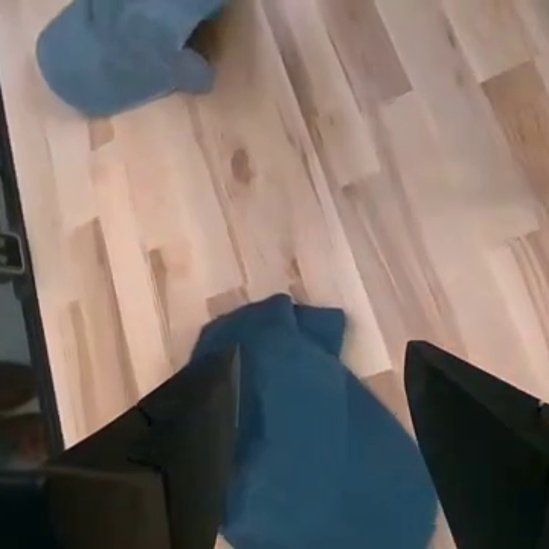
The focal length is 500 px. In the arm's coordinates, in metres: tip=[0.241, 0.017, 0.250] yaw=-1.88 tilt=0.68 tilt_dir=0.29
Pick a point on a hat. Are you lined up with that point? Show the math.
Hat: at (118, 60)
Where the gripper would land, going straight down: (454, 365)
Offset right in the picture ≈ -0.269 m
Offset up in the picture ≈ 0.275 m
Picture right, in the arm's axes = (cos(yaw), sin(yaw)) = (cos(-1.88), sin(-1.88)) = (-0.304, -0.953)
Picture up, in the arm's axes = (-sin(yaw), cos(yaw)) = (0.953, -0.304)
Move = offset right × picture right + offset up × picture up = -0.269 × (-0.304, -0.953) + 0.275 × (0.953, -0.304) = (0.344, 0.173) m
Target = tip + move = (0.241, 0.017) + (0.344, 0.173) = (0.585, 0.190) m
Length of the move = √(0.344² + 0.173²) = 0.385 m
Lined up (within 0.02 m)? 0.385 ≥ 0.02, so no
